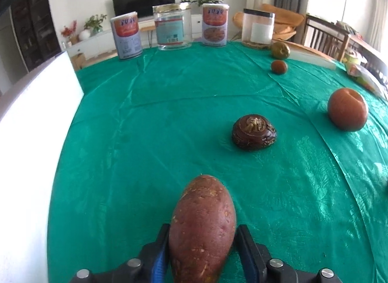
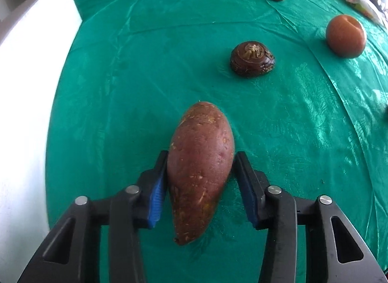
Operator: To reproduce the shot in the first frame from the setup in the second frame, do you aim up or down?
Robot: up
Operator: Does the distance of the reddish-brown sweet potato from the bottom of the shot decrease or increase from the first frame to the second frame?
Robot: increase
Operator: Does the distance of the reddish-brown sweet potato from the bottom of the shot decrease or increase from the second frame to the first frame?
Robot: decrease
